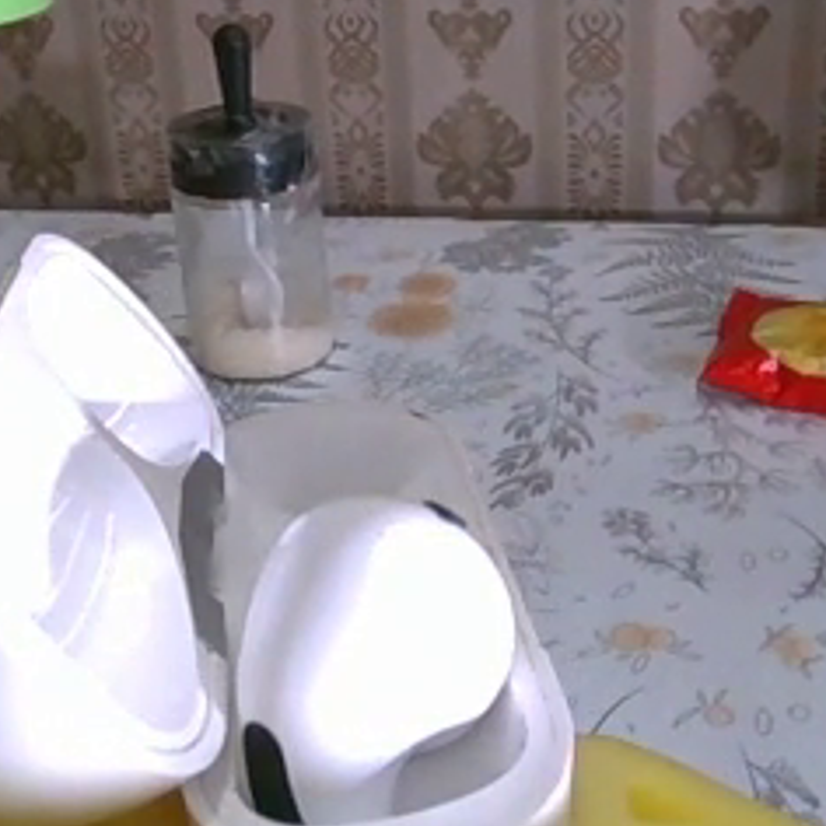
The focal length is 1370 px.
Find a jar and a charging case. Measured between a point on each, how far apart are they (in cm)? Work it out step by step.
Jar: pixel (239, 155), depth ≈ 55.7 cm
Charging case: pixel (29, 673), depth ≈ 6.0 cm
Offset in the image plane ≈ 9.4 cm
Depth offset = 55.7 - 6.0 = 49.7 cm
Distance = √(offset in the image plane² + depth offset²) = √(9.4² + 49.7²) = 50.6 cm
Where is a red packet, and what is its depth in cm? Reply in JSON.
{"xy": [792, 355], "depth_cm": 54.7}
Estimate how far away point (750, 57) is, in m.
0.747
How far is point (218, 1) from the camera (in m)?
0.804
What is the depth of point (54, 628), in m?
0.064
